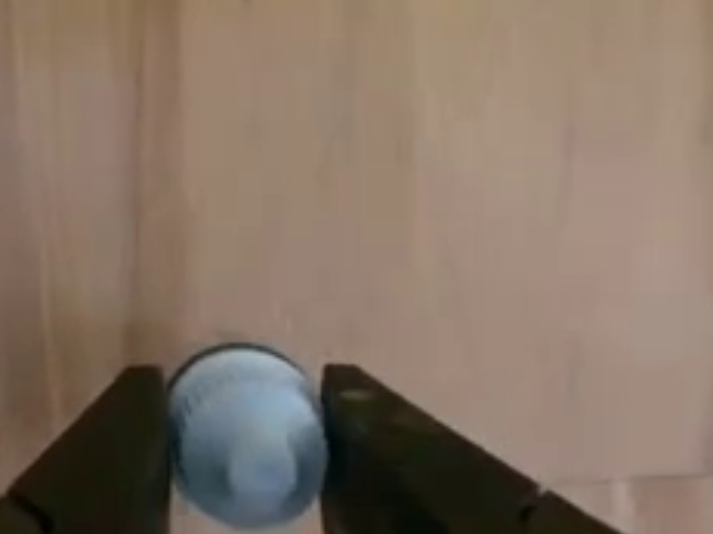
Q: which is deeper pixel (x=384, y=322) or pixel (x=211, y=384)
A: pixel (x=384, y=322)
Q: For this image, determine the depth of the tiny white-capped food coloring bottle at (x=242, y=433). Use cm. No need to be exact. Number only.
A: 10
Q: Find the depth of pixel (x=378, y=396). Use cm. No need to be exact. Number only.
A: 10
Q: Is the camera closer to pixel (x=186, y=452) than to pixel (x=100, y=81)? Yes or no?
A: Yes
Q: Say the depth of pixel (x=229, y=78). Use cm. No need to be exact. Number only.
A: 15
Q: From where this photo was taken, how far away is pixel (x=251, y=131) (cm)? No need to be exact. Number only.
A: 15
